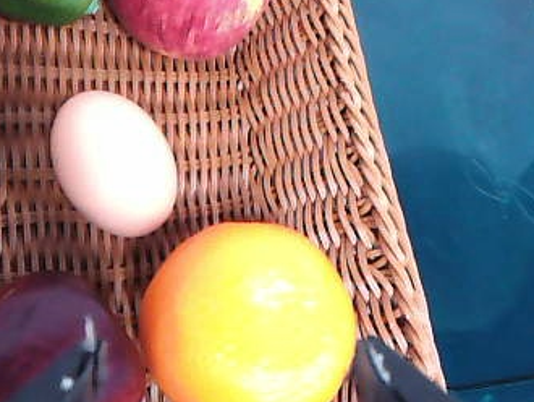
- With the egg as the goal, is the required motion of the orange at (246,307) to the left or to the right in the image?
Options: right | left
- left
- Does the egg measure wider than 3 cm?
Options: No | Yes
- Yes
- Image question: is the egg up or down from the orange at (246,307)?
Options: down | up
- up
